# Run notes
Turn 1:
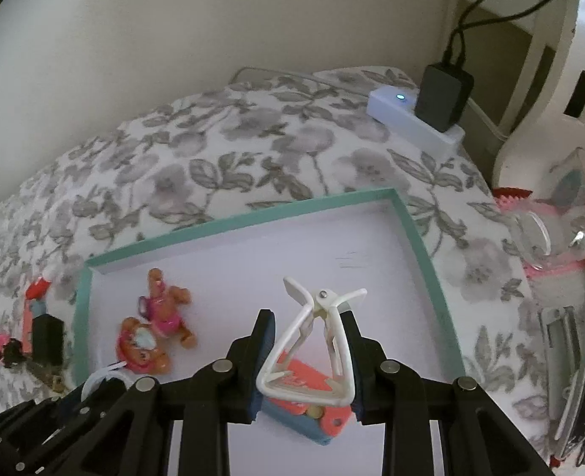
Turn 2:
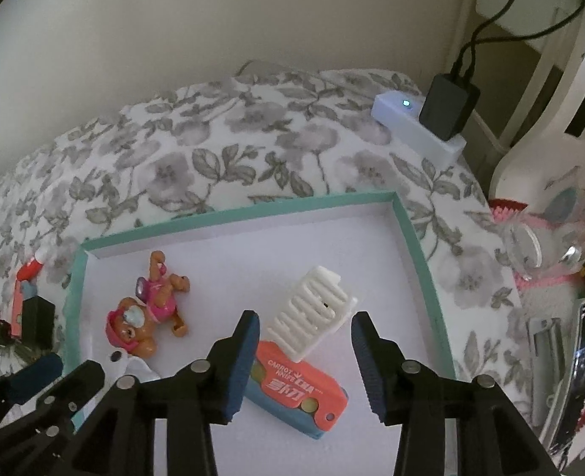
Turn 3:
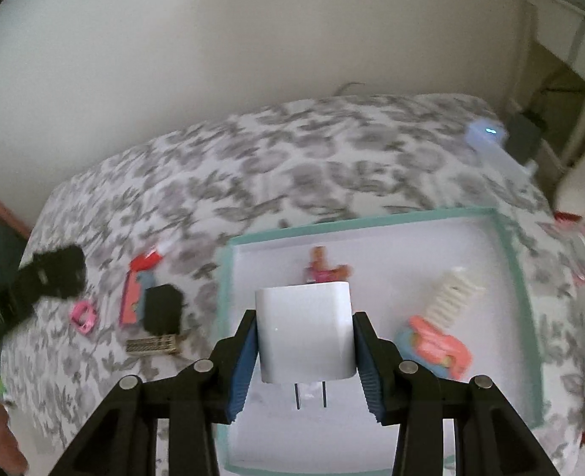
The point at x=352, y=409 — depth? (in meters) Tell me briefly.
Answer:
It's about 0.19 m away.
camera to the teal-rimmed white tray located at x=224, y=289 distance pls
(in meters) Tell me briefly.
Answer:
Roughly 0.25 m.
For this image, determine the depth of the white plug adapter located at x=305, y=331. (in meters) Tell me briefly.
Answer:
Its depth is about 0.10 m.
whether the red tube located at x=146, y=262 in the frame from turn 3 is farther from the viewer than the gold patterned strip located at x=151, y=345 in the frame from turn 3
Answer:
Yes.
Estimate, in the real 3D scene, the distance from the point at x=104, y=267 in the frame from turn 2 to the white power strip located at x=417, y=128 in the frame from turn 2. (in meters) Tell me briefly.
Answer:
Estimated: 0.36 m.
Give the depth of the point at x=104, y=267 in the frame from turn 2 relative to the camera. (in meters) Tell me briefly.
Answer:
Maybe 0.21 m.
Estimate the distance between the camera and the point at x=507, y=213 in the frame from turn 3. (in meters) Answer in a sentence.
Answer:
The camera is 0.24 m from the point at x=507, y=213 in the frame from turn 3.
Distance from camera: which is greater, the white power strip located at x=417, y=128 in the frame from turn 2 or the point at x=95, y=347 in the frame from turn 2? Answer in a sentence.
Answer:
The farther one is the white power strip located at x=417, y=128 in the frame from turn 2.
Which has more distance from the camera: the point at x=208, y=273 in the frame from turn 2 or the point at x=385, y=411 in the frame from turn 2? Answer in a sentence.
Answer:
The point at x=208, y=273 in the frame from turn 2 is further away.
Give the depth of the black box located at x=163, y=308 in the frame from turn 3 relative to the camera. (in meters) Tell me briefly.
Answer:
0.25 m from the camera.
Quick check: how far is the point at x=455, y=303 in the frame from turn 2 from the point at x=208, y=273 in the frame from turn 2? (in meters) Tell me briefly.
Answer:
That's roughly 0.21 m.
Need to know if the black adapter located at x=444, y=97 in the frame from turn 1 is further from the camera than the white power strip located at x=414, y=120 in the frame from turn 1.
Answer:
No.
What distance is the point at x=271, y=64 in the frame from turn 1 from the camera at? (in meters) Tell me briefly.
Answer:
About 0.37 m.
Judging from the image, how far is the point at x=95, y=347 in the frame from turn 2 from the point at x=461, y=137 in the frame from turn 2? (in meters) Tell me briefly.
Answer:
Around 0.44 m, point to point.
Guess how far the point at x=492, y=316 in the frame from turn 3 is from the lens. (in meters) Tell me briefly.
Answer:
Close to 0.19 m.
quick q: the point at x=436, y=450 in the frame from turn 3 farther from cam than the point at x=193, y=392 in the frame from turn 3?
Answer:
No.
